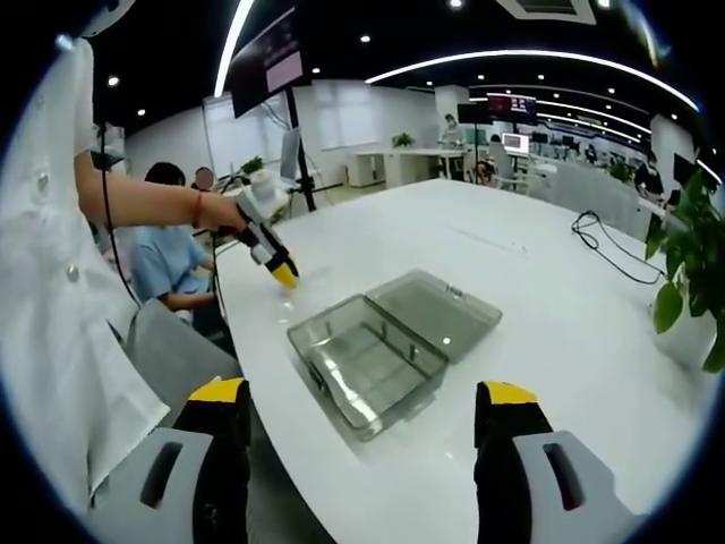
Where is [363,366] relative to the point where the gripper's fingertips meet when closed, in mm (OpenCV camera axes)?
(-4, 47, 154)

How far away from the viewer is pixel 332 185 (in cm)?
509.6

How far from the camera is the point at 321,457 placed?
184mm

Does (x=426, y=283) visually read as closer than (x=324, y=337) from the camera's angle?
No

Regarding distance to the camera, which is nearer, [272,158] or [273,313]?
[273,313]

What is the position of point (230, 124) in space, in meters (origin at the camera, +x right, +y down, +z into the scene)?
(-2.745, -3.173, 3.650)

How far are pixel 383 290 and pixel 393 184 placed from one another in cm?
394.7

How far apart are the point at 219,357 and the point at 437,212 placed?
0.710 meters

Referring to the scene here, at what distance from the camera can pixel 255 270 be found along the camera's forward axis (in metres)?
0.540

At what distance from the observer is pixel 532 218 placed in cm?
63.3

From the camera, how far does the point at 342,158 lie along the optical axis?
492.2 centimetres

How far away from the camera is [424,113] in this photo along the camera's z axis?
5.408m

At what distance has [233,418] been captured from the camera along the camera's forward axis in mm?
101

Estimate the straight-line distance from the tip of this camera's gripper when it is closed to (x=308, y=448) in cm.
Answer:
14.2

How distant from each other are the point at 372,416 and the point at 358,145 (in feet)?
18.964

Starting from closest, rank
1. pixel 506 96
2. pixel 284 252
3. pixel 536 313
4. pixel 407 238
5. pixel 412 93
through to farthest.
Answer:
pixel 536 313 < pixel 284 252 < pixel 407 238 < pixel 506 96 < pixel 412 93

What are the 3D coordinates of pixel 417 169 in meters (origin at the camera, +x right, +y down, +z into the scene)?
(0.948, -1.888, 3.821)

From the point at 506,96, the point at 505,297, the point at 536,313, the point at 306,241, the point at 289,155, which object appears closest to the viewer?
the point at 536,313

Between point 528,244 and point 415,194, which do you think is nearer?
point 528,244

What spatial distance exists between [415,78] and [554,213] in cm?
603.5

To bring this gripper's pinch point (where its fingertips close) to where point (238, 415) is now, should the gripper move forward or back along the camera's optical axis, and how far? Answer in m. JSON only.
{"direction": "back", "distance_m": 0.018}

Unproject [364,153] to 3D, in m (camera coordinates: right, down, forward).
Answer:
(0.019, -2.444, 4.292)

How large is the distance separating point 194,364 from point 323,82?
5956 millimetres

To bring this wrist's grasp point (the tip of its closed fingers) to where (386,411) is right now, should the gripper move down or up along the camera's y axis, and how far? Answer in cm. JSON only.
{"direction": "down", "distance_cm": 5.5}

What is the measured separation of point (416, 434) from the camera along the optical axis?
0.641ft

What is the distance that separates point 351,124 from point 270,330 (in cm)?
568.6

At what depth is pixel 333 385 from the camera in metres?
0.258
